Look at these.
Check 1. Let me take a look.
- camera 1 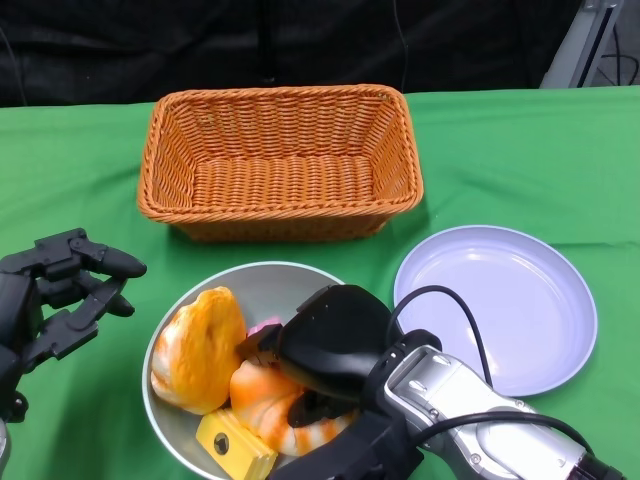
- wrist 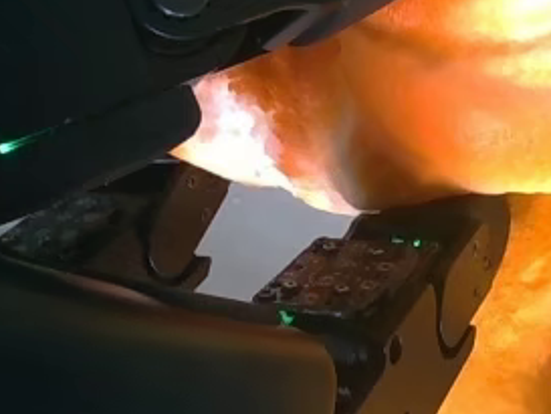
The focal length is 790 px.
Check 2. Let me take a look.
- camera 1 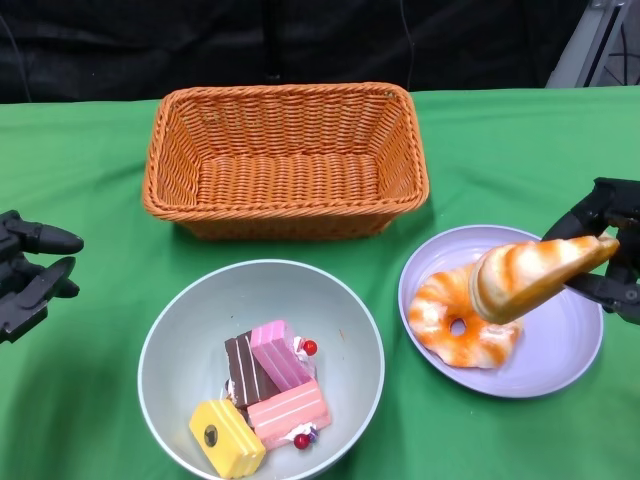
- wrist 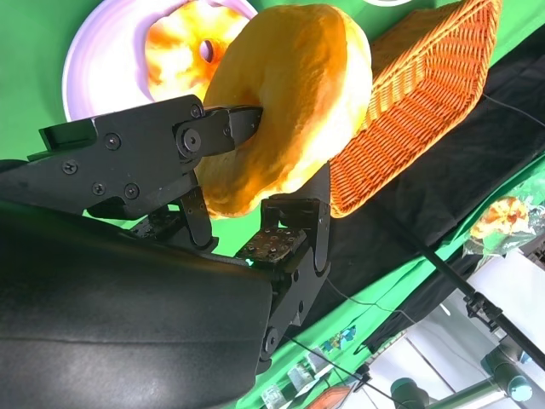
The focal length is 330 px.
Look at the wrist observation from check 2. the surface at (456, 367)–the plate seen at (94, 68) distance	177.0 centimeters
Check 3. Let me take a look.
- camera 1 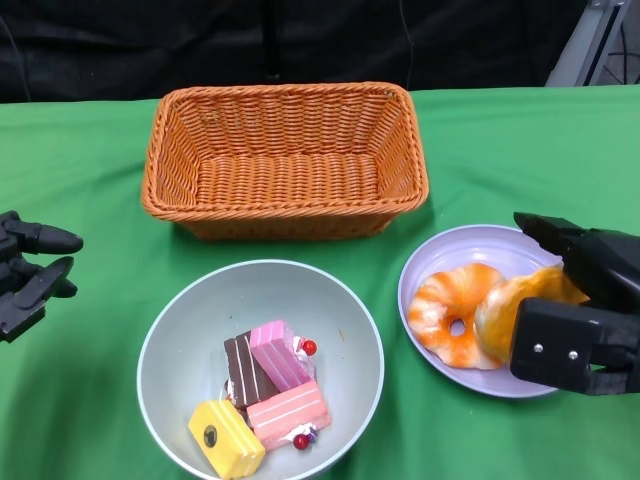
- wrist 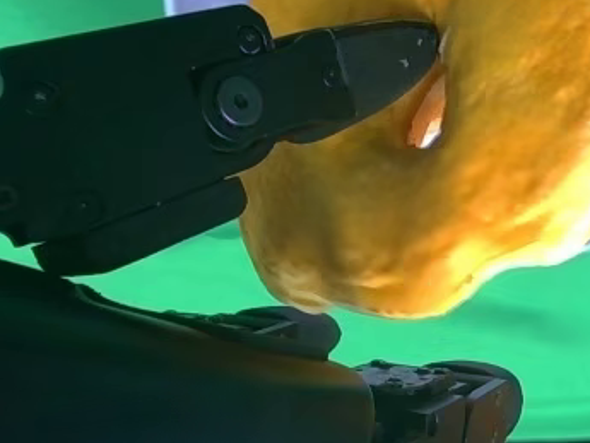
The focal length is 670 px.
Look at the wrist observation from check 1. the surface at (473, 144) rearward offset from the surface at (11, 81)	4.8 centimeters
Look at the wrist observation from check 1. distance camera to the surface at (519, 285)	16.6 centimeters
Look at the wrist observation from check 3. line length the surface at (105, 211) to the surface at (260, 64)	3.5 centimeters
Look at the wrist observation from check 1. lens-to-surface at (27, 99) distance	7.4 centimeters
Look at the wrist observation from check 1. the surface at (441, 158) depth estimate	12.3 centimeters
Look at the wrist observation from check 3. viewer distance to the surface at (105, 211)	10.4 centimeters
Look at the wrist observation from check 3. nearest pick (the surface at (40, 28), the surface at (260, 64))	The surface at (260, 64)
